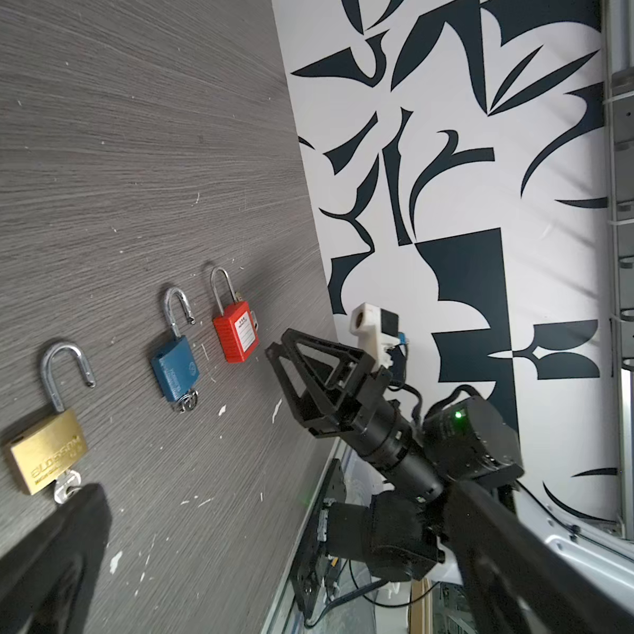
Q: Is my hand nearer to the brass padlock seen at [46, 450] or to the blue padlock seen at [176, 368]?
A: The brass padlock
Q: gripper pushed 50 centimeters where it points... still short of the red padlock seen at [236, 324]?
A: No
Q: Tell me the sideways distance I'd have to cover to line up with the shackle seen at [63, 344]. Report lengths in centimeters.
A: Left: 12.0 centimeters
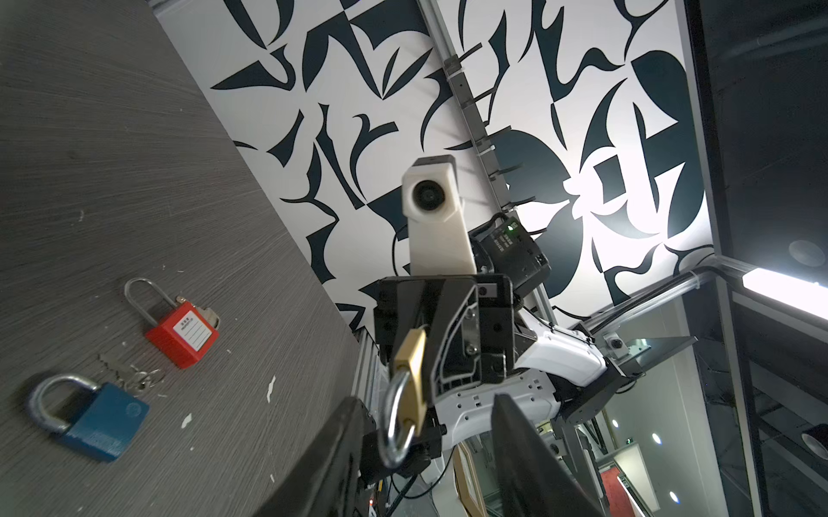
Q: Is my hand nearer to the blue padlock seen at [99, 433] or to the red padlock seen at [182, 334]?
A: The blue padlock
